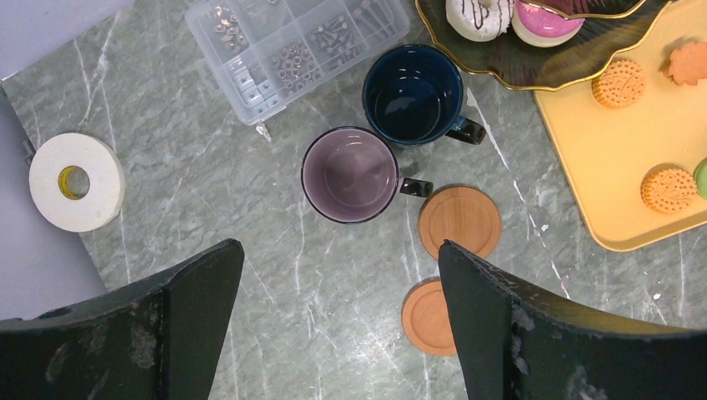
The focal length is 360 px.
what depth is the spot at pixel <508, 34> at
37.2 cm.

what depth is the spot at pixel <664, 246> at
38.7 cm.

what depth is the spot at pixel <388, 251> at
41.7 cm.

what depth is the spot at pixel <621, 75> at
36.5 cm.

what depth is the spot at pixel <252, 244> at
43.2 cm.

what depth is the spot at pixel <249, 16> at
37.2 cm.

